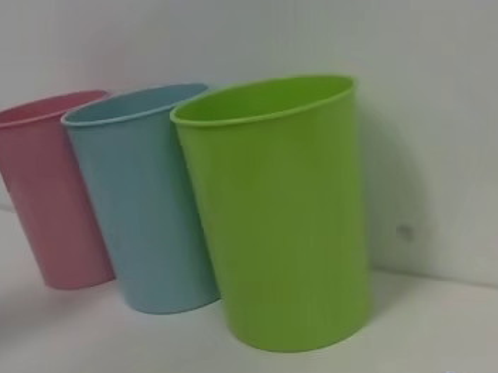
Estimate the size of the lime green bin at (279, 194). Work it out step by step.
Actual span ≈ 26.6 cm
Edges: (261, 82), (290, 350)
Span in the image = √((290 - 261)² + (350 - 82)²) = 270 px
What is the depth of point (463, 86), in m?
0.483
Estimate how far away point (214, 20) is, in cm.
60.6
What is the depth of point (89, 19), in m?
0.711
